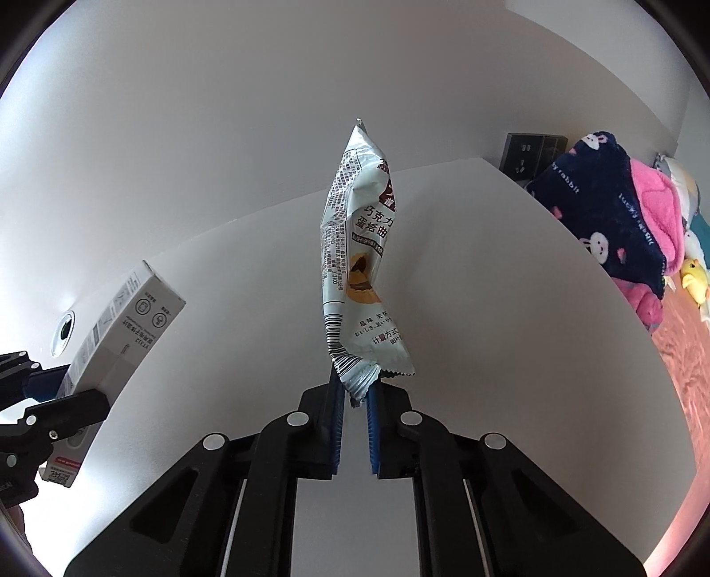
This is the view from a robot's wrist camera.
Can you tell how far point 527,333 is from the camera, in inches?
Looks like 6.3 inches.
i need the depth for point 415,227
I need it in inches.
Depth: 8.7 inches.
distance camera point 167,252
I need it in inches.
Maybe 9.1 inches.
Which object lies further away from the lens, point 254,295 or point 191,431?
That would be point 254,295.
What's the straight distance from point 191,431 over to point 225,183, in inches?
8.1 inches
